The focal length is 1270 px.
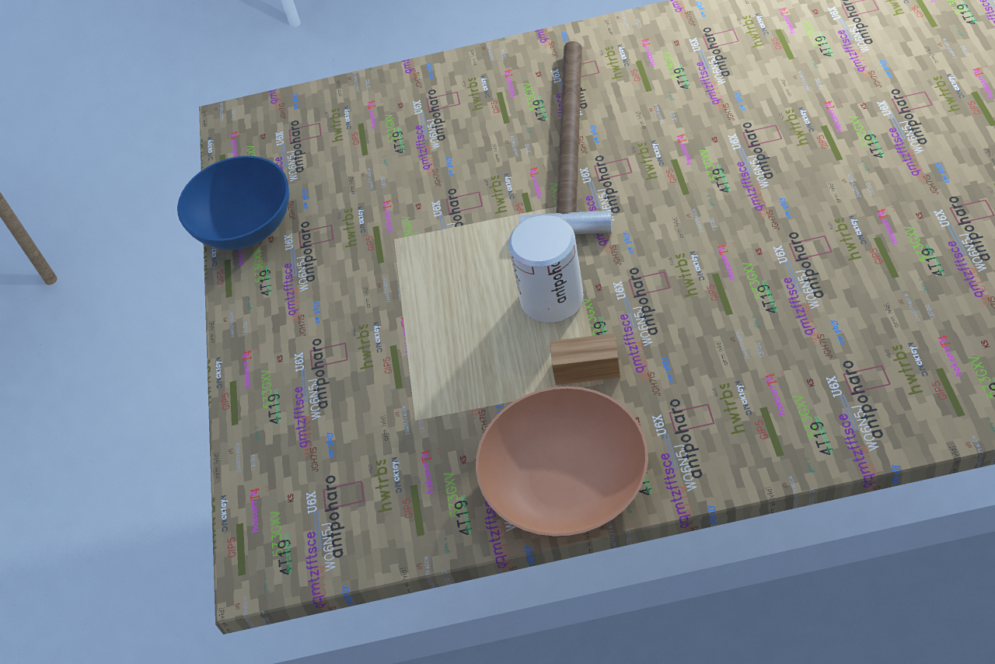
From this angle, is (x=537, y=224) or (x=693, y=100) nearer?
(x=537, y=224)

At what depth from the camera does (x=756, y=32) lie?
1.705m

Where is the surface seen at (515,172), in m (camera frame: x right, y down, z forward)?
(0.023, -0.203, 1.614)

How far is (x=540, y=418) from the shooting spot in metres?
1.364

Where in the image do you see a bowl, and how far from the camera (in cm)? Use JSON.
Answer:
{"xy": [235, 202], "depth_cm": 164.6}

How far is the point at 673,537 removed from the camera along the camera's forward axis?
7.233 feet

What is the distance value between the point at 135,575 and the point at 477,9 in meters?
1.606

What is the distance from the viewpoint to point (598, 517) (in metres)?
1.285

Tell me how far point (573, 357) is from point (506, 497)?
6.85 inches

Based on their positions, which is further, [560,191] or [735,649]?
[560,191]

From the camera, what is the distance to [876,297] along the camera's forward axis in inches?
55.84

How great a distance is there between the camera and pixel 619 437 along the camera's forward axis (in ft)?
4.383

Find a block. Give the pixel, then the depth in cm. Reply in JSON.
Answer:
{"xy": [584, 358], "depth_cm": 137.8}

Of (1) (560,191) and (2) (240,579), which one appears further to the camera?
(1) (560,191)

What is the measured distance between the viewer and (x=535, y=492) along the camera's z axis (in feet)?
4.356

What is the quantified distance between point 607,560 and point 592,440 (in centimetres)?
89.3

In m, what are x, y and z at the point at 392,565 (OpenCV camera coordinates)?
(-0.108, 0.240, 1.306)

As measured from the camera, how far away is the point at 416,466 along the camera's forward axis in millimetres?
1373

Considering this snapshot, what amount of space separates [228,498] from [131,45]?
2.171 m
